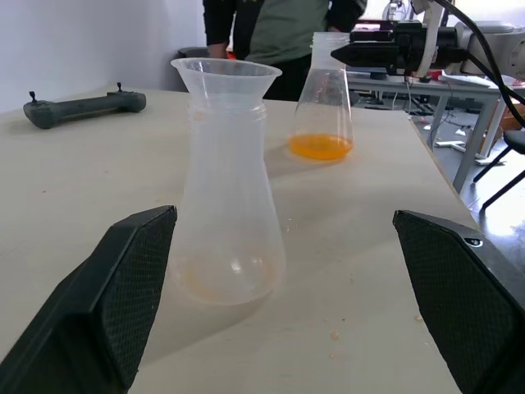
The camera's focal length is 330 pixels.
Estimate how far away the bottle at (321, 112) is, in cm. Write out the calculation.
True size ≈ 16.0 cm
Opposite edges: (321, 33), (321, 159)
Size in the image = 159 - 33 = 126 px
Depth = focal length · true size / size in the image = 330 · 16.0 / 126 = 41.9 cm
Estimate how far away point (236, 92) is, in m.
0.162
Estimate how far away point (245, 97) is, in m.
0.164
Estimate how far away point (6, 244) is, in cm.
25.9
